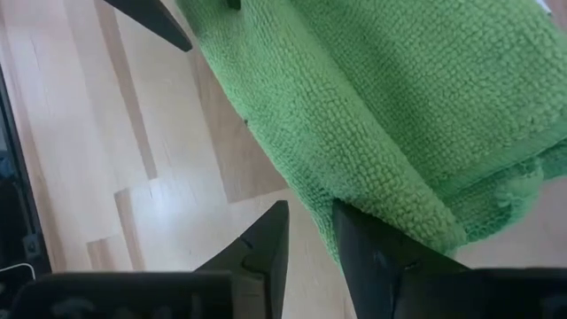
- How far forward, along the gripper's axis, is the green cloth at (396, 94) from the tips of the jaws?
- 0.016 m ahead.
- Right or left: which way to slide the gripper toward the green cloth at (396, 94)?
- My answer: right.
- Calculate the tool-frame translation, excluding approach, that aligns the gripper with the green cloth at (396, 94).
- It's 0.032 m right and 0.041 m up.
